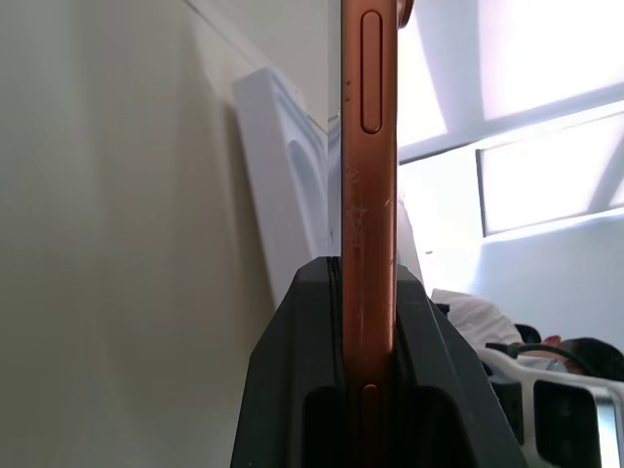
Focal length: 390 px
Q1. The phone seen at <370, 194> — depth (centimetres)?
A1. 6.4 centimeters.

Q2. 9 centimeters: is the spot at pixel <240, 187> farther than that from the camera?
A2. Yes

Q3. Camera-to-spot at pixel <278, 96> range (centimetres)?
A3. That's 21.6 centimeters.

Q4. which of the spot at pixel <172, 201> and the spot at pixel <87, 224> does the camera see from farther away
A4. The spot at pixel <172, 201>, it's more distant.

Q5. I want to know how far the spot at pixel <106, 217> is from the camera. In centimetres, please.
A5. It's 12.7 centimeters away.

